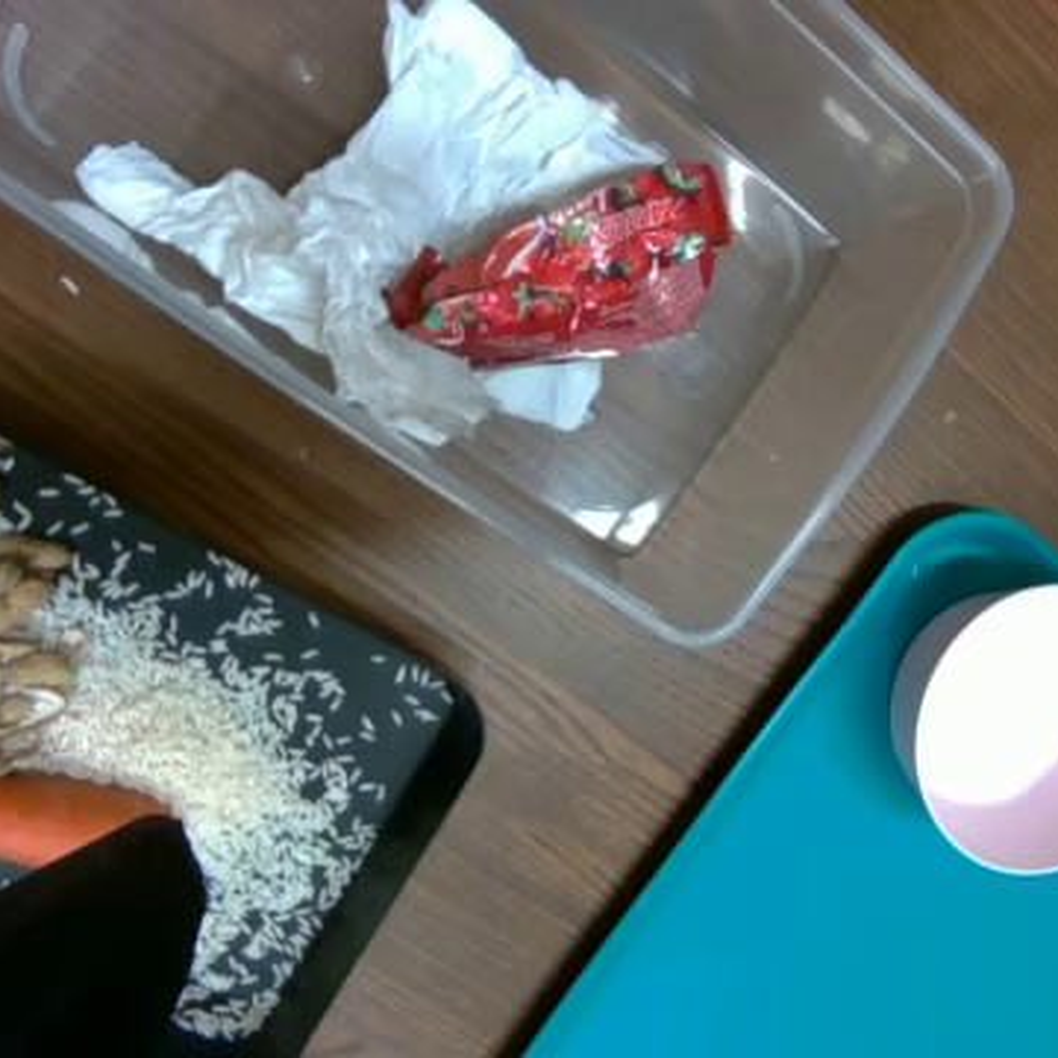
After rotating the image 180 degrees, is the carrot on the left or right of the red wrapper?

Right

If you kept only the pixel columns with index above width / 2, would the carrot still be visible?

No

If the image is covered over from the top downward, is the carrot hidden before the red wrapper?

No

